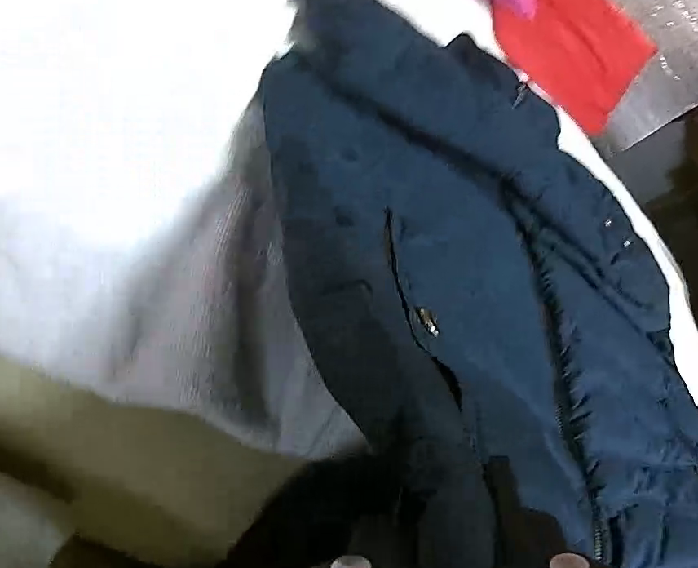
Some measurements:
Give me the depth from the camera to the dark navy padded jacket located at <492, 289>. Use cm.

Depth: 30.8 cm.

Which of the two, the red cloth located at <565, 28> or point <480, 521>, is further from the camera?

The more distant is the red cloth located at <565, 28>.

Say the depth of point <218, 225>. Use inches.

Depth: 9.1 in.

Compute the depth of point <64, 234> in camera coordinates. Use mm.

187 mm from the camera.

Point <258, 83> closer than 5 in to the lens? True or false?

False

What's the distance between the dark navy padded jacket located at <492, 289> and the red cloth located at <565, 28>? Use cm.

About 90.1 cm apart.

